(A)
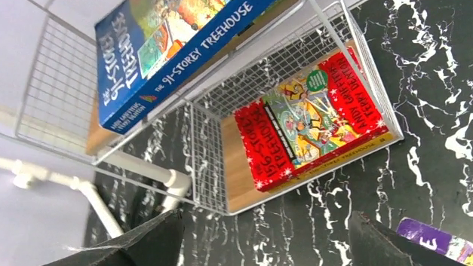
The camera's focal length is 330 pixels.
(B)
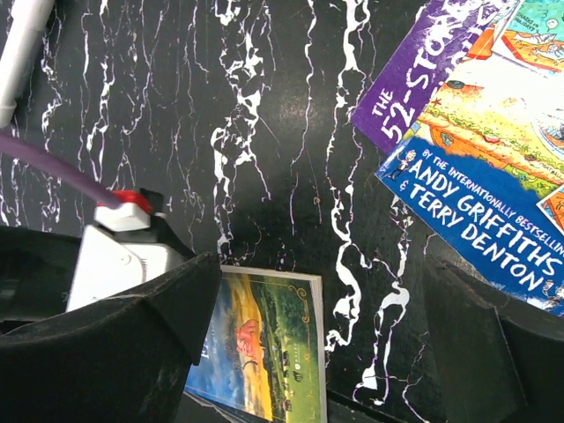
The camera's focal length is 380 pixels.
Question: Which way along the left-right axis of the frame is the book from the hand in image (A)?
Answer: left

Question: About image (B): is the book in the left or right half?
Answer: right

